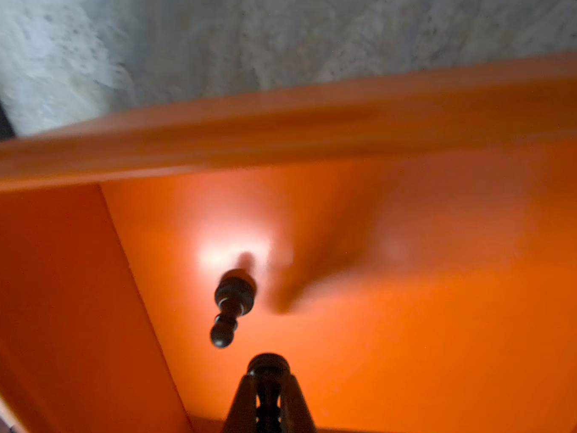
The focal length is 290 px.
the black pawn at pixel <267, 365> camera range - 3.8 in
viewer distance to the orange tray at pixel <443, 329> - 4.5 in
the surface at <278, 367> z distance from camera - 3.8 in
the surface at <111, 432> camera depth - 3.8 in
the surface at <374, 54> observed depth - 3.2 in
the surface at <235, 224> camera range - 4.0 in
point-to-point distance the surface at <98, 190>–the black pawn at pixel <267, 365> - 3.3 in
